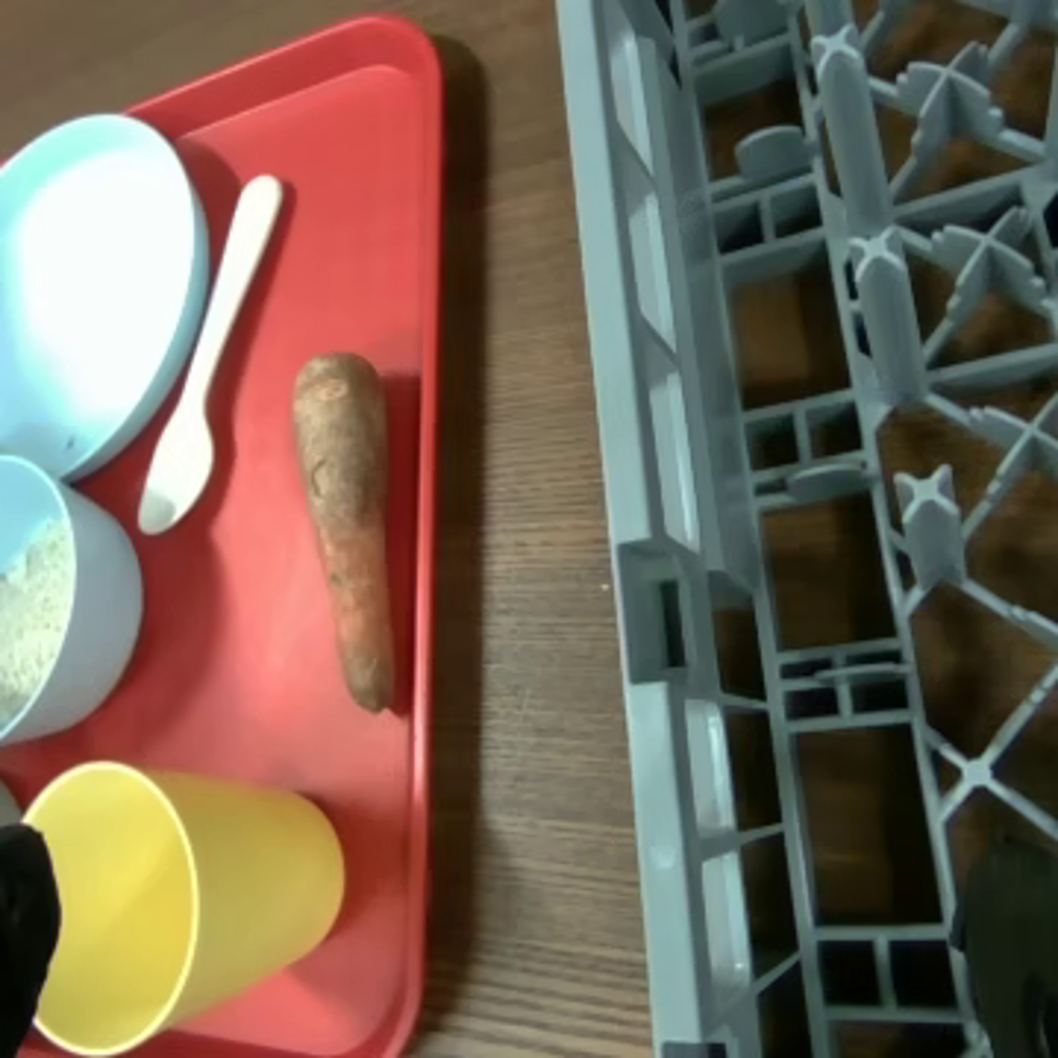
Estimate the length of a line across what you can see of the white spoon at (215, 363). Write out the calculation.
Real size: about 15.3 cm
Endpoints: (161, 529), (277, 180)
Size in the image = sqrt((277 - 161)^2 + (529 - 180)^2) = 368 px
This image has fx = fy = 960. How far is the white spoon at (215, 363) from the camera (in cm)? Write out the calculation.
Distance from the camera = focal length * real size / size in the image = 960 * 15.3 / 368 = 39.9 cm
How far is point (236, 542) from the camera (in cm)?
37.6
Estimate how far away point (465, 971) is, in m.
0.30
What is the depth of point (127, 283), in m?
0.43
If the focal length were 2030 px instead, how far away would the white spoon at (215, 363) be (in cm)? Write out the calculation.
Distance from the camera = focal length * real size / size in the image = 2030 * 15.3 / 368 = 84.4 cm
